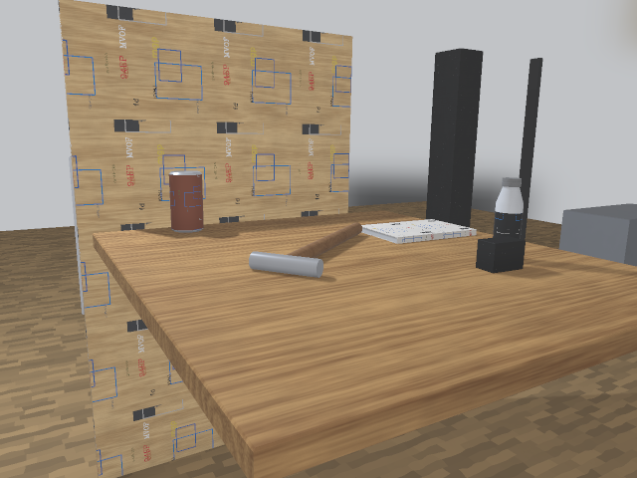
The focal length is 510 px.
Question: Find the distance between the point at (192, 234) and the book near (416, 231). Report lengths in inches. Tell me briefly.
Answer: I'd say 17.7 inches.

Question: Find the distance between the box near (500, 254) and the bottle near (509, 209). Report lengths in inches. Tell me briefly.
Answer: I'd say 3.8 inches.

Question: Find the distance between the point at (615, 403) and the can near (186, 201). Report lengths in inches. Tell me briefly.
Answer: I'd say 63.3 inches.

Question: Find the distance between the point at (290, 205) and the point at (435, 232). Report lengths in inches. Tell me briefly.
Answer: I'd say 21.4 inches.

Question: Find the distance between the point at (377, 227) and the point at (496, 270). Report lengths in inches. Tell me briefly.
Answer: I'd say 13.2 inches.

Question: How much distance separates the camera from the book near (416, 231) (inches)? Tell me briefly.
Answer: I'd estimate 40.3 inches.

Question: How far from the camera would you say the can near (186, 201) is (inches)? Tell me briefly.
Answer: Its depth is about 40.4 inches.

